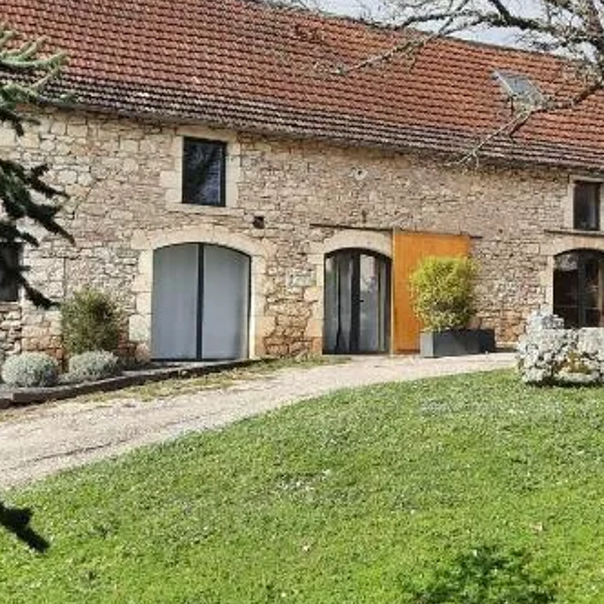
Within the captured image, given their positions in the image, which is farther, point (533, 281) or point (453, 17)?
point (533, 281)

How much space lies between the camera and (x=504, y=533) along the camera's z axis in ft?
20.2

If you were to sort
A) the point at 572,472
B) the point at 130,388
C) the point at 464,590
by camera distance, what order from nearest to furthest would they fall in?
the point at 464,590 → the point at 572,472 → the point at 130,388

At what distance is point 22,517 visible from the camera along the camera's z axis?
2.74m

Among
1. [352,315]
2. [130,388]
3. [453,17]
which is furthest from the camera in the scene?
[352,315]

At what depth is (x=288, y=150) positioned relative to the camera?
1723cm

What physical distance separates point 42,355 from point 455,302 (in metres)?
6.71

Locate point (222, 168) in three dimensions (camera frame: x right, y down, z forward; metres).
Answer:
(-1.35, -2.29, 16.94)

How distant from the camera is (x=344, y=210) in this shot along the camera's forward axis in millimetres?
17553

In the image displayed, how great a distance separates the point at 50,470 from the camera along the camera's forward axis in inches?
391

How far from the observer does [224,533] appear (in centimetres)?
704

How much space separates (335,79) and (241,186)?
3.37m

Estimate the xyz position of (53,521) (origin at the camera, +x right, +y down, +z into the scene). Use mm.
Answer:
(-1907, 1684, 7841)

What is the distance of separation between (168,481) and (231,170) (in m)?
9.13

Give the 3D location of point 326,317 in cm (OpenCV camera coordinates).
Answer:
(46, 28, 1818)

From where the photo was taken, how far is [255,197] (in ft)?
55.9

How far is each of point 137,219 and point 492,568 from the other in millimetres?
11560

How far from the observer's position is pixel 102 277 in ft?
52.6

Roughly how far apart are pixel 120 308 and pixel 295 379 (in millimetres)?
3397

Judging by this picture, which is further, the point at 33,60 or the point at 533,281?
the point at 533,281

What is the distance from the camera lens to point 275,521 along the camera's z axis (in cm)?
712

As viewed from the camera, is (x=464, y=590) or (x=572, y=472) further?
(x=572, y=472)

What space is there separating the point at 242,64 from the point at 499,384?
9.29 metres
